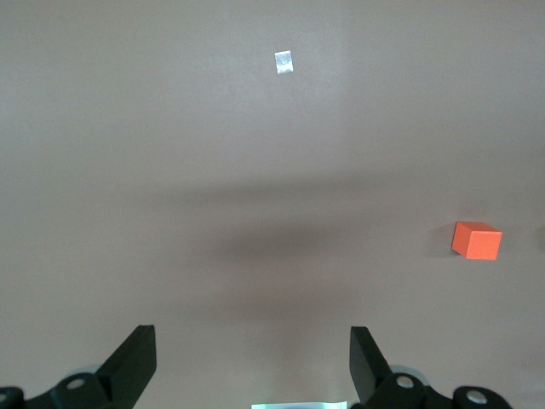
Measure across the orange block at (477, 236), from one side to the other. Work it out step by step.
True size ≈ 6.2 cm
Edges: (473, 258), (480, 222)
Apparent size = √((480 - 473)² + (258 - 222)²) = 37 px
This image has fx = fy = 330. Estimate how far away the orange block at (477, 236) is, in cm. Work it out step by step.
Distance from the camera = focal length × true size / apparent size = 330 × 6.2 / 37 = 55.3 cm
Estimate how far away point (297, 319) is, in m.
0.609
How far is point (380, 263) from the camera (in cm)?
58.1
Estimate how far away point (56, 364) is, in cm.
63.3
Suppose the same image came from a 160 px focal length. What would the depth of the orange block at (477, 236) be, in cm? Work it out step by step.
Distance from the camera = focal length × true size / apparent size = 160 × 6.2 / 37 = 26.8 cm
